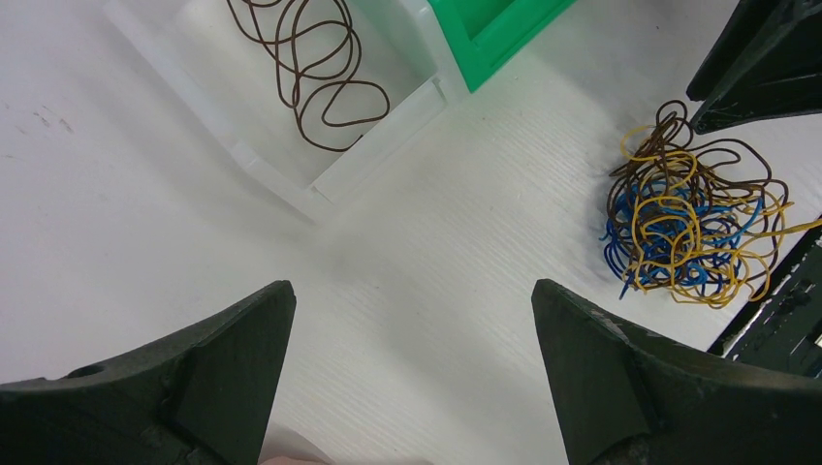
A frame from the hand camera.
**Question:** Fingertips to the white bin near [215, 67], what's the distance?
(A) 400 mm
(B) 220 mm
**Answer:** (B)

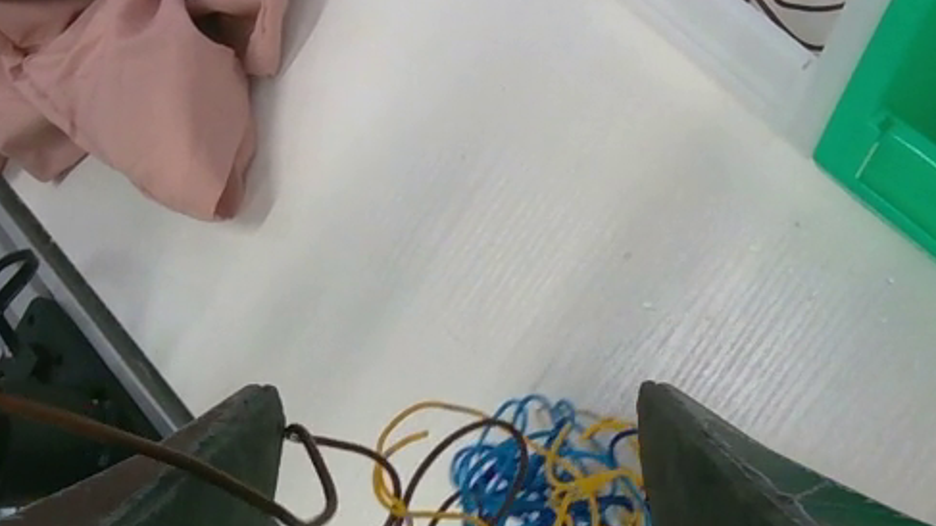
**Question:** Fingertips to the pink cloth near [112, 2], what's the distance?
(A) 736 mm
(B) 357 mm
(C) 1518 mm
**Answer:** (B)

